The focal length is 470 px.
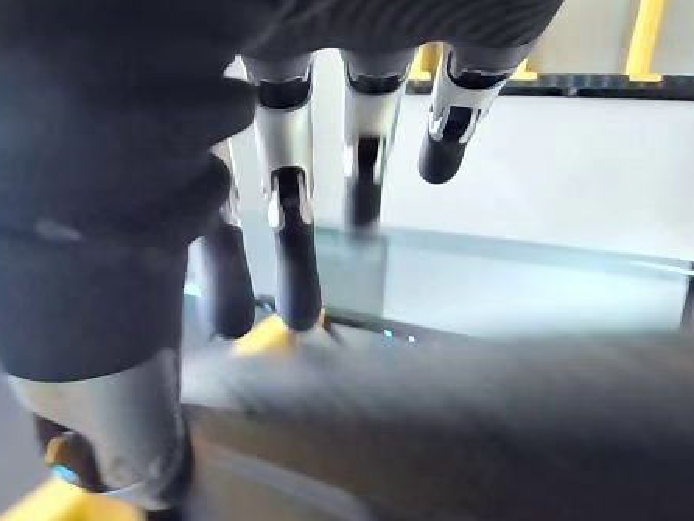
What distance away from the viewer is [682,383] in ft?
0.31

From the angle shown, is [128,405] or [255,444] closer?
[128,405]

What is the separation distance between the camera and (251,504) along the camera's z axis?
91mm

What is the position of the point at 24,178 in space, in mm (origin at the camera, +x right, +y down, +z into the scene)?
(-30, -8, 42)

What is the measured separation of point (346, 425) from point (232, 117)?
6.9 cm

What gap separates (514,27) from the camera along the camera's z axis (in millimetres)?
78

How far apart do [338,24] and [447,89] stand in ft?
0.22

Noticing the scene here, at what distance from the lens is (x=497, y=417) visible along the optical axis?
95 millimetres

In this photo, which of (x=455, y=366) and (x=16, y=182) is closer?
(x=16, y=182)

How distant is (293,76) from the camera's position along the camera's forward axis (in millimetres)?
105

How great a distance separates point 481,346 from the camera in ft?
0.38

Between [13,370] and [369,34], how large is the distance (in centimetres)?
6.7

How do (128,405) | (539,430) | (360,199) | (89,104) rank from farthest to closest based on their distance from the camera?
(360,199)
(539,430)
(128,405)
(89,104)

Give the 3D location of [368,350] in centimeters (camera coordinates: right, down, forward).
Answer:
(0.5, 2.0, 10.5)

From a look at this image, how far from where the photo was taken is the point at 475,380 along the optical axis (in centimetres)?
9.9

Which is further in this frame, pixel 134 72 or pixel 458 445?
pixel 458 445

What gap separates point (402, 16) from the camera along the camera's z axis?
69 mm

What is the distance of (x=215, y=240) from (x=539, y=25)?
0.10 m

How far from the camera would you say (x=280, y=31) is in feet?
0.21

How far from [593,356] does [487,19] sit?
0.223ft

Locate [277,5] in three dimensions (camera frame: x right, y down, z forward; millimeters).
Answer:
(-7, -27, 50)

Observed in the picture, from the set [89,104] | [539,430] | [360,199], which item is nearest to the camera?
[89,104]

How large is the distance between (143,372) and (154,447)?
17 millimetres
